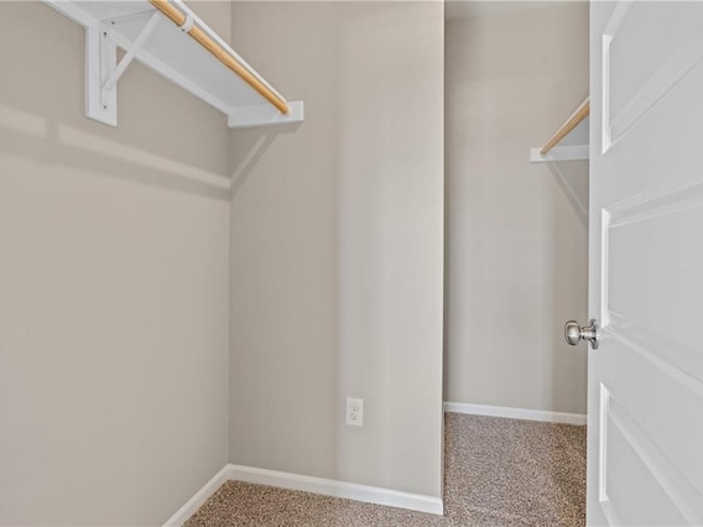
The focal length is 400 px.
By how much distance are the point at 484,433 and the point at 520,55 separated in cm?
217

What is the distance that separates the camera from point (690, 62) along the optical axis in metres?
0.49

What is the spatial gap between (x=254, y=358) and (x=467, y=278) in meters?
1.36

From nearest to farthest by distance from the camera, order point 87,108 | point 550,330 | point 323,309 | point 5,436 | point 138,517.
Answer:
1. point 5,436
2. point 87,108
3. point 138,517
4. point 323,309
5. point 550,330

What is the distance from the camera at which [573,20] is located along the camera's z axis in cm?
225

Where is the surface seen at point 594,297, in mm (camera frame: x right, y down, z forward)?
(524, 73, 848)

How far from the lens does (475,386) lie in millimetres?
2428

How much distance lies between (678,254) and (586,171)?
196cm

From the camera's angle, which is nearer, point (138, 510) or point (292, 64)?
point (138, 510)

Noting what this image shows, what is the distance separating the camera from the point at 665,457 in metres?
0.55

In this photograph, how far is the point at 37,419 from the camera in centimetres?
96

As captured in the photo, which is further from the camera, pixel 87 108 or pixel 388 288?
pixel 388 288

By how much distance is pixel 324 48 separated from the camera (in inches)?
62.4

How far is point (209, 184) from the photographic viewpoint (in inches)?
61.8

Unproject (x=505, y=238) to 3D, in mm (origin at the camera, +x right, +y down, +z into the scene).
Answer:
(916, -150, 2360)

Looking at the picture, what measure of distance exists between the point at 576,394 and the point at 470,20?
2.28 m

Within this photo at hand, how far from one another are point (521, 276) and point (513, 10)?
155 cm

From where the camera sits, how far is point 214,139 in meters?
1.60

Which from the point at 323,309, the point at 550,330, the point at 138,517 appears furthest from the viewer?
the point at 550,330

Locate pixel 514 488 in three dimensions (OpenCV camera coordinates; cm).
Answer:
(68, 93, 165)

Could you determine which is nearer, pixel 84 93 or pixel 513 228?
pixel 84 93

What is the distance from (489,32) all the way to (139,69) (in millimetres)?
2017

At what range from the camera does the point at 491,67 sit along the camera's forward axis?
2374 mm
